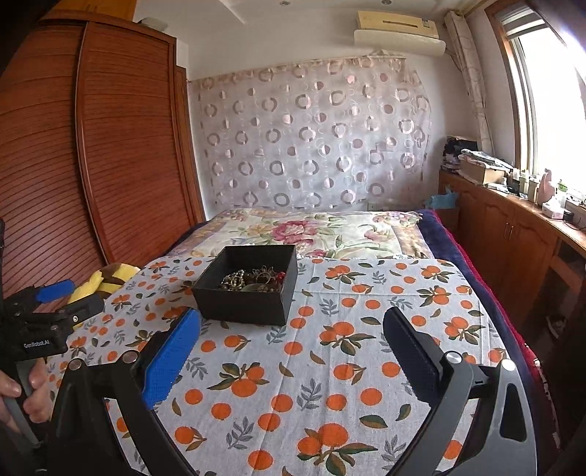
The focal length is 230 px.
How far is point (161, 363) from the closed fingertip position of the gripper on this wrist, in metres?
0.081

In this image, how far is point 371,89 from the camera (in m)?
1.603

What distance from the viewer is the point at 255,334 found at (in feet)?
0.904

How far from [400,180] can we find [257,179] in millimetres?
1415

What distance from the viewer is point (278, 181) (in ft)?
7.153

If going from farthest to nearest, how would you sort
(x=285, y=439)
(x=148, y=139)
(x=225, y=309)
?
(x=148, y=139) → (x=225, y=309) → (x=285, y=439)

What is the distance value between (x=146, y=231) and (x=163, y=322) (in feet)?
3.030

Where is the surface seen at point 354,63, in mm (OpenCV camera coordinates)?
(578, -1700, 1510)

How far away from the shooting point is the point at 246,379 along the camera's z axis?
0.698 ft

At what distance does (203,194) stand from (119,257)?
1688 millimetres

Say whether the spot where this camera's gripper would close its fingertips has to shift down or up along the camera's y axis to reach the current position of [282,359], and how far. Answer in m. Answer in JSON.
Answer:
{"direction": "down", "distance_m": 0.092}

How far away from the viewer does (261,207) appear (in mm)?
2334

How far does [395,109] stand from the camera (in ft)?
5.362

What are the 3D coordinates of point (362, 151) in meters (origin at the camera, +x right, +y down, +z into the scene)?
(0.663, -0.897, 1.903)

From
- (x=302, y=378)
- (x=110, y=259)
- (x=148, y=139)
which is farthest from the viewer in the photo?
(x=148, y=139)

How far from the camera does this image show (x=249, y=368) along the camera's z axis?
22.7cm

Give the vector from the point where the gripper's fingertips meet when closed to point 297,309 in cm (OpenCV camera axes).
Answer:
(0.8, 5.3, 18.5)

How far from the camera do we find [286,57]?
1602 millimetres

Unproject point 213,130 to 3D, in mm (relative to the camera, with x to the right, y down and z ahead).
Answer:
(-817, -1218, 2027)

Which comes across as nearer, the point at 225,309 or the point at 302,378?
the point at 302,378

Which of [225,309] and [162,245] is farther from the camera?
[162,245]

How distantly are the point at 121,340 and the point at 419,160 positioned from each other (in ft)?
7.687

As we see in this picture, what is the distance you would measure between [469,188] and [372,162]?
0.942 metres

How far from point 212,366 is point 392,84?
7.632ft

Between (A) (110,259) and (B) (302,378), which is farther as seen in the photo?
(A) (110,259)

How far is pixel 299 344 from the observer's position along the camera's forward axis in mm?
255

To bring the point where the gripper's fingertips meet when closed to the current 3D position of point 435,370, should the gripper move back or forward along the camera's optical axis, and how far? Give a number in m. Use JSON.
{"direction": "back", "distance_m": 0.071}
